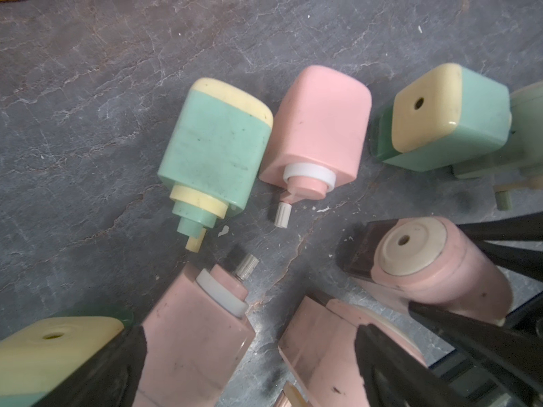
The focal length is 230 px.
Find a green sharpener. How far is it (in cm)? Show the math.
Location: (218, 148)
Endpoints: (184, 234), (239, 89)
Apparent size = √((239 − 184)² + (234 − 89)²) = 155 px
Actual size ≈ 8.6 cm
Depth = focal length × actual size / apparent size = 230 × 8.6 / 155 = 12.8 cm
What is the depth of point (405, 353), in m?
0.07
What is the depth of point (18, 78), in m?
0.18
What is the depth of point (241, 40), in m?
0.22
